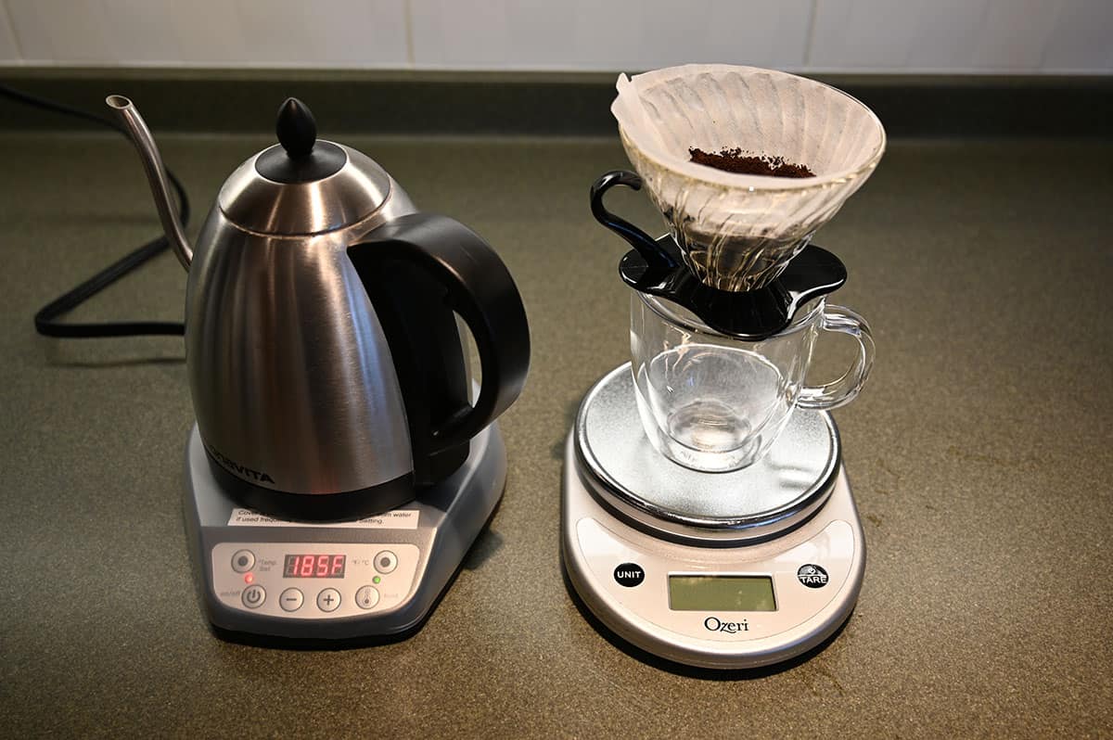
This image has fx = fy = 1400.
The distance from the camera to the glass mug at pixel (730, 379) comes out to 0.76 m.
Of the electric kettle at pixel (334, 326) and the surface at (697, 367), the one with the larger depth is the surface at (697, 367).
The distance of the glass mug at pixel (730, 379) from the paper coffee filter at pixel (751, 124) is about 0.15 m.
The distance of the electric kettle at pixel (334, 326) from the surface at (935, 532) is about 0.34 m.
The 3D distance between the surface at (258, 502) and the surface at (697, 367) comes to 0.25 m.
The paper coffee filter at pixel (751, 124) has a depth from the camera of 0.68 m.
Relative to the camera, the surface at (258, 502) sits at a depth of 0.70 m.
